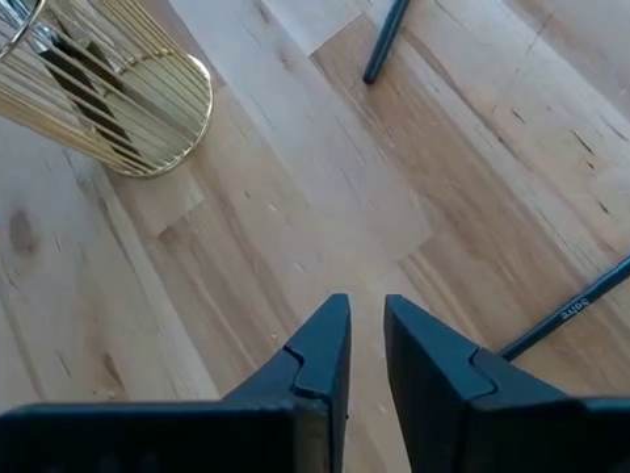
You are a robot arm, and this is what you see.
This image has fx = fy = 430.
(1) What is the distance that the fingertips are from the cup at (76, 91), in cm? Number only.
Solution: 15.8
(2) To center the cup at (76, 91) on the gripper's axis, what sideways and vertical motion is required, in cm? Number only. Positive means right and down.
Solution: (-11.8, -5.0)
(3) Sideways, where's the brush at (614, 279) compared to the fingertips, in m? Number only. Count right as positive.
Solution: +0.103
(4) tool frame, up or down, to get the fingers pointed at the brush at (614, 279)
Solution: down
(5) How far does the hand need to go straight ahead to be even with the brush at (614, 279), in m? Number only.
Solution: 0.059
